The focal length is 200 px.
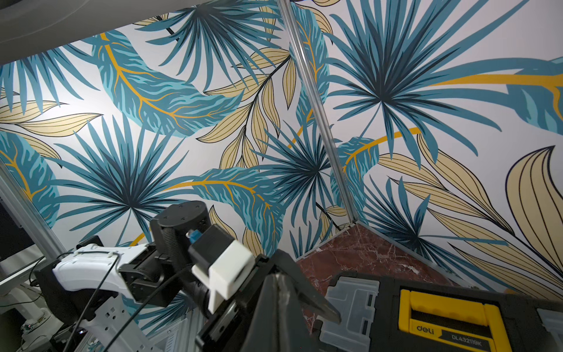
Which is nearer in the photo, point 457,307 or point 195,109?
point 457,307

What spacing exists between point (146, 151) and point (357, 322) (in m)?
0.733

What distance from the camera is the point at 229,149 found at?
738 millimetres

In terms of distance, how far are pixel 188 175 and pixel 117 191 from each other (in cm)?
23.0

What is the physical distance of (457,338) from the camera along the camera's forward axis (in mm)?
272

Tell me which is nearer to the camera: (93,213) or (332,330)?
(332,330)

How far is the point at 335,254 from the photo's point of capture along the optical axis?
755 millimetres

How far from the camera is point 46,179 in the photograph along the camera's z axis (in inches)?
24.04

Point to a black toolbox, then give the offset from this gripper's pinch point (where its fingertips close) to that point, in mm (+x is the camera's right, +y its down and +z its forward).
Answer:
[457, 316], offset (272, 152, 202)

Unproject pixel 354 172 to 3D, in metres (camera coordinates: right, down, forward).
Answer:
(0.308, 0.000, 0.788)

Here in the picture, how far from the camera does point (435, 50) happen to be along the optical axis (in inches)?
14.75

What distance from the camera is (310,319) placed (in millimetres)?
461

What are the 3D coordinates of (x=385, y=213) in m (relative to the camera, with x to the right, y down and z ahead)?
(0.389, 0.137, 0.708)

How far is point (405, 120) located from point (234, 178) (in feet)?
1.872

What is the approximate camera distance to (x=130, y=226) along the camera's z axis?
691 millimetres

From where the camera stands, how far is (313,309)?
21.0 centimetres

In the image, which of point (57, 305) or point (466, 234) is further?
point (466, 234)

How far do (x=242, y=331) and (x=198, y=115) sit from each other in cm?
63.8
